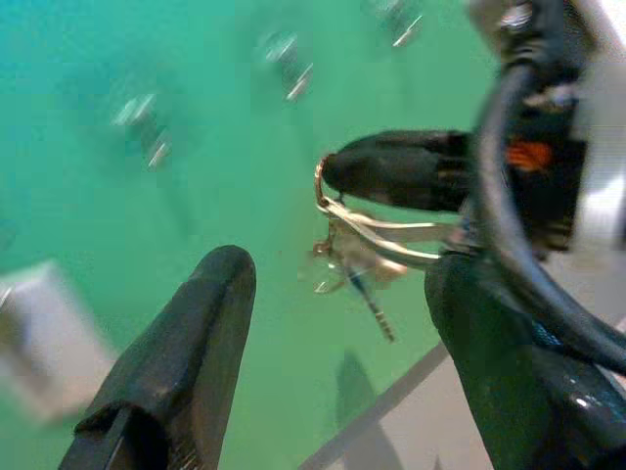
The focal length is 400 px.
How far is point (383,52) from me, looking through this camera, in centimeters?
25.6 cm
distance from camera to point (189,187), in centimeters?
21.0 cm
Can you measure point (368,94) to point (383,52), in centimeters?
2.8 cm
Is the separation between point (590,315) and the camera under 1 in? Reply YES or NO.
NO
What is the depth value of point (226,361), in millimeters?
77 mm
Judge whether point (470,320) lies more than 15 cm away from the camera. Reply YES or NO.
NO
